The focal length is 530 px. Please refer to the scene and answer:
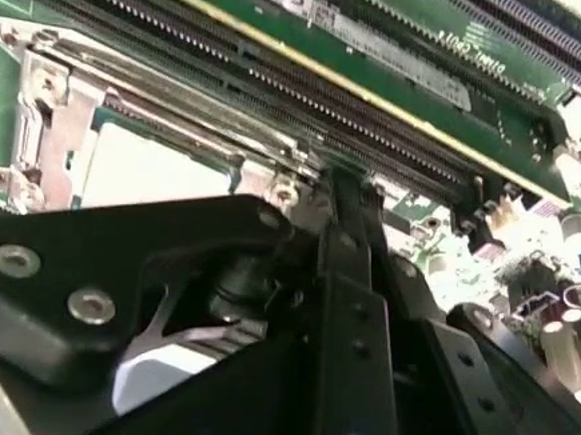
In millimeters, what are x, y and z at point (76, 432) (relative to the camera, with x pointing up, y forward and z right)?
(-27, 65, -26)

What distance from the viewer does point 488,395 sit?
0.08m

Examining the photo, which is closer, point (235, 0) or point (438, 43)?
point (235, 0)

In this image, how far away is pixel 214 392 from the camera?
0.07 m

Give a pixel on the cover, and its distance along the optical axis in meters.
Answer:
[55,116], 0.145 meters

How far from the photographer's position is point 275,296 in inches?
4.36

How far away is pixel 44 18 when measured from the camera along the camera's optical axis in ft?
0.43

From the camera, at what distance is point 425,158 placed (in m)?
0.14

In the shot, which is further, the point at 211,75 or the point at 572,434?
the point at 211,75

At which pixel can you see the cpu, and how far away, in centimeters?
(148,162), 15.0 centimeters

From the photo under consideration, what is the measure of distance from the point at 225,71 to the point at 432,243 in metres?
0.08

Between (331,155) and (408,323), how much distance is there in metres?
0.06

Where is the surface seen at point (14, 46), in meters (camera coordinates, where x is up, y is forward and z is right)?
(0.044, 0.138, -0.071)

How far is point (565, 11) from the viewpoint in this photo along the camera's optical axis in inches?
4.19

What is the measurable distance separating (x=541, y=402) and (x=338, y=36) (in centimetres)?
7.8

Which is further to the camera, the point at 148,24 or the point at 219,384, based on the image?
the point at 148,24

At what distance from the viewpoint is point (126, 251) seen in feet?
0.28

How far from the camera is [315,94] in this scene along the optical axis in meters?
0.13

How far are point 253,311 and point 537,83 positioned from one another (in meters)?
0.09
